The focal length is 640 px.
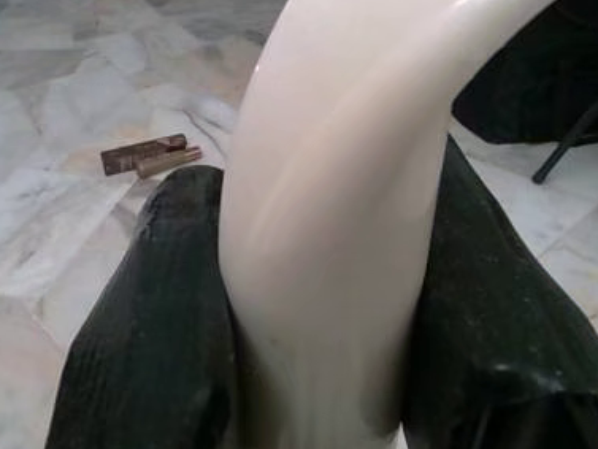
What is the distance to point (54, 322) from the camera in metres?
1.07

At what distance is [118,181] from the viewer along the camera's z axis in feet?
4.61

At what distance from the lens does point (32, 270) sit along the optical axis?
3.867 feet

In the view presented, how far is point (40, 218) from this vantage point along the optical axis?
1.30 meters

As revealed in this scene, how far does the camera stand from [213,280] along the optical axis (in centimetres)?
6.7

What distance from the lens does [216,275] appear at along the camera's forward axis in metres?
0.07

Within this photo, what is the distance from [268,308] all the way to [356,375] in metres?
0.01

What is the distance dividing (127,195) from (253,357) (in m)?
1.35

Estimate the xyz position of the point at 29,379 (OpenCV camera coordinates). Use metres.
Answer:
(-0.425, 0.245, 0.984)

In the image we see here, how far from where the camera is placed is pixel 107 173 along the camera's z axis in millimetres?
1427

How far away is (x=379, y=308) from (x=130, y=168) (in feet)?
4.70

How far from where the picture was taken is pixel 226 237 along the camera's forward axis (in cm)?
6.4

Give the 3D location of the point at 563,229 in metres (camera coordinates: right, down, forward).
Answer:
(0.499, 0.008, 1.279)

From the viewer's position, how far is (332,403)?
0.07 m

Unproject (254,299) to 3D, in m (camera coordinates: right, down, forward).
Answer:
(-0.004, 0.007, 0.062)
